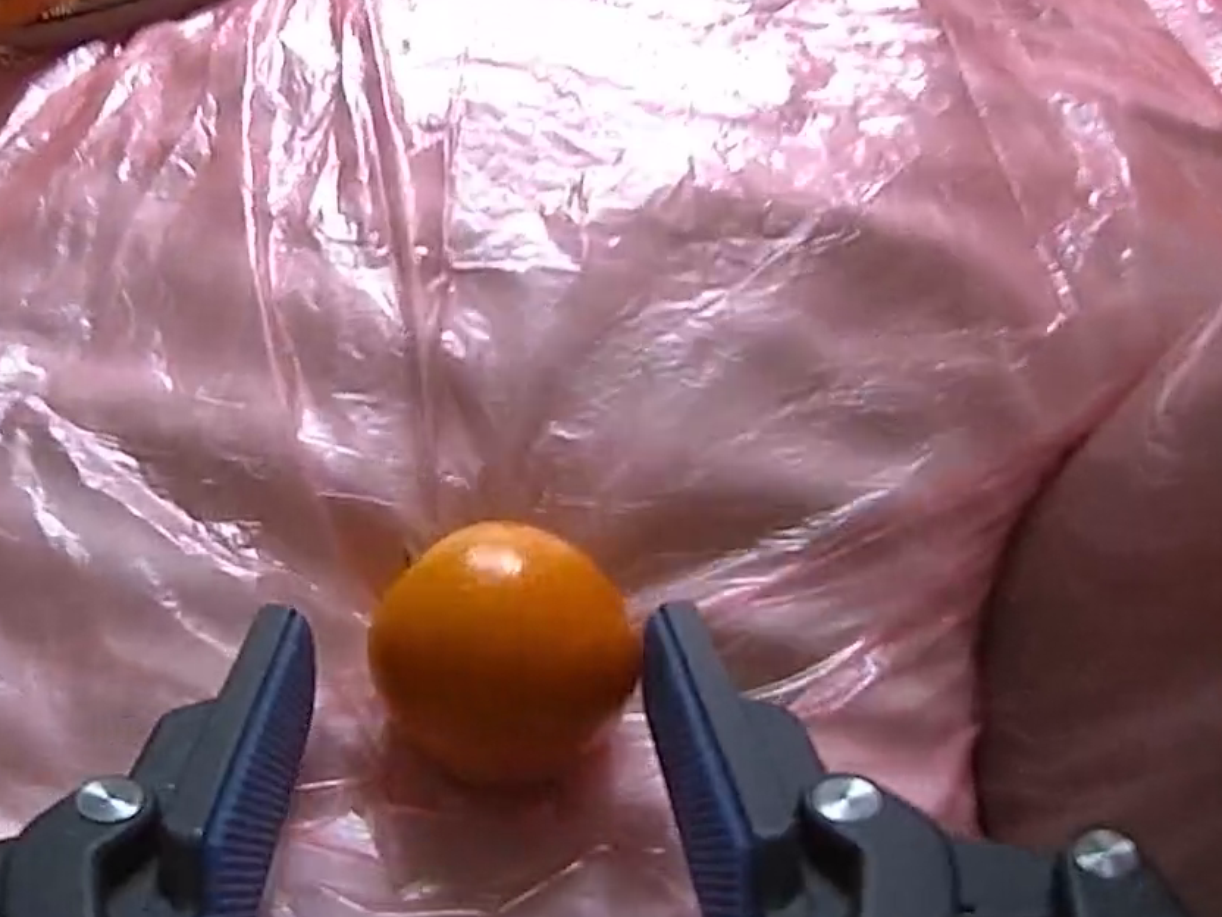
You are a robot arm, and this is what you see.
For the orange at (504, 651), the width is 3.5 cm.
Relative to the camera, the orange at (504, 651) sits at a depth of 10.7 cm.
